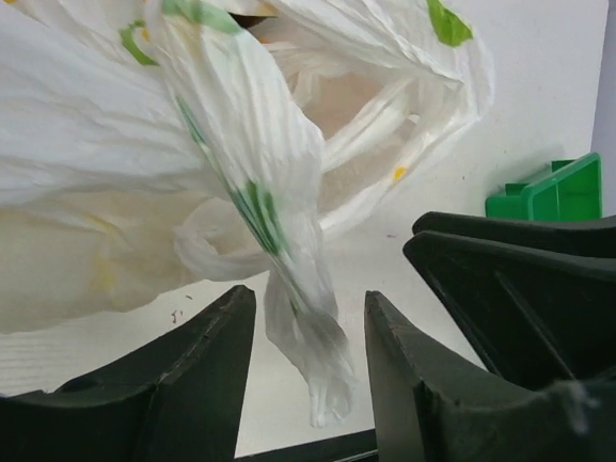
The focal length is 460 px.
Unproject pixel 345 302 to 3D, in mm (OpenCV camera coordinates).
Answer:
(35, 66, 421)

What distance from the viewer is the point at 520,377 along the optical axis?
0.592ft

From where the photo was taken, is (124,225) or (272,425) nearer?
(124,225)

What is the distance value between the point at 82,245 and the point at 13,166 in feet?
0.215

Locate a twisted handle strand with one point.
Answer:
(294, 250)

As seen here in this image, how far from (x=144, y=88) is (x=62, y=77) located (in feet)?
0.059

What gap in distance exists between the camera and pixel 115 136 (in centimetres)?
11.7

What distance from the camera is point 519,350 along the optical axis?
17.9 centimetres

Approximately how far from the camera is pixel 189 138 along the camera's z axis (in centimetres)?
11.9

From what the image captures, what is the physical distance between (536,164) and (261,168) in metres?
0.654

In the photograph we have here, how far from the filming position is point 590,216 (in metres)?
0.687

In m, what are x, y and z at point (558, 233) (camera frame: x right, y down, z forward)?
(0.112, 0.001, 0.201)

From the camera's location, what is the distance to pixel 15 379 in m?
0.255

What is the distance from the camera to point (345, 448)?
0.432 metres

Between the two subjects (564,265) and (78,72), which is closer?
(78,72)

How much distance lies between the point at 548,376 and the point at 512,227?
0.218ft

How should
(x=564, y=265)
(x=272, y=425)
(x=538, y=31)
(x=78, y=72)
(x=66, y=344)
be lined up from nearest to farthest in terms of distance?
(x=78, y=72)
(x=564, y=265)
(x=66, y=344)
(x=272, y=425)
(x=538, y=31)

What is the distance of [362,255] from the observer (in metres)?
0.431
